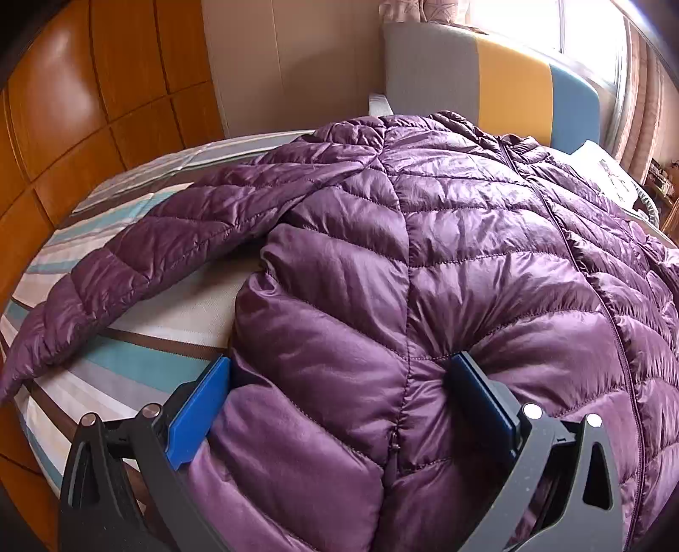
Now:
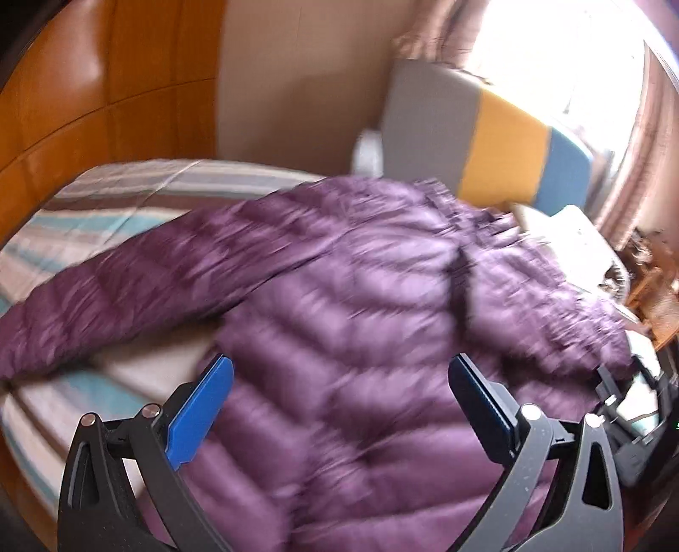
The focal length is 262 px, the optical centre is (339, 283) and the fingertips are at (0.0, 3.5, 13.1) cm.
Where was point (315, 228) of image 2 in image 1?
[344, 154]
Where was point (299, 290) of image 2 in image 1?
[340, 202]
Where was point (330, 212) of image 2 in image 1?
[357, 142]
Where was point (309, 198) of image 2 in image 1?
[333, 135]
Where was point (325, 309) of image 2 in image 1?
[373, 215]
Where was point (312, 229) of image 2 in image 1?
[342, 155]
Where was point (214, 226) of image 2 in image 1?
[239, 172]
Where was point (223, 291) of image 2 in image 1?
[257, 214]
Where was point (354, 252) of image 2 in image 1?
[389, 168]
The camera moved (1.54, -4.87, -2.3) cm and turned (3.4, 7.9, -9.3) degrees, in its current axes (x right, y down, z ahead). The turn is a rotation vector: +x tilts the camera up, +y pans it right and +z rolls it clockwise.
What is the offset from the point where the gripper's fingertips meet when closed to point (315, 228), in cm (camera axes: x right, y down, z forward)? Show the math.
Match in image 1: (344, 154)
Lens distortion: too large to triangulate
Depth ≈ 24.2 cm
Right of the camera = (x − centre x) × depth ÷ focal length = (315 − 339) × 24.2 ÷ 262 = -2.2 cm
Down from the camera = (y − centre y) × depth ÷ focal length = (228 − 283) × 24.2 ÷ 262 = -5.1 cm
Offset = (right, down, depth) − fingertips = (-2.2, -5.1, 24.2) − (0.0, 3.5, 13.1) = (-2.2, -8.6, 11.1) cm
Between the fingers? no
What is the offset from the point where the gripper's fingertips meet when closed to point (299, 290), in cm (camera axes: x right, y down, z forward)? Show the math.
Match in image 1: (340, 202)
Lens distortion: small
Corrected for the turn = (340, 202) rotated by (-3.4, -7.9, 9.3) degrees = (316, 217)
Parallax in y = 217 − 290 = -73 px
Pixels from centre = 217 − 283 = -66 px
Depth = (focal length × move down − pixels from centre × move ahead) ÷ parallax = (262 × (-4.87) − (-66) × (-2.3)) ÷ (-73) = (-1275.94 − 151.8) ÷ (-73) = -1427.74 ÷ (-73) = 19.6 cm
Right of the camera = (x − centre x) × depth ÷ focal length = (299 − 339) × 19.6 ÷ 262 = -3.0 cm
Down from the camera = (y − centre y) × depth ÷ focal length = (290 − 283) × 19.6 ÷ 262 = 0.5 cm
Offset = (right, down, depth) − fingertips = (-3.0, 0.5, 19.6) − (0.0, 3.5, 13.1) = (-3.0, -3.0, 6.5) cm
Between the fingers? no
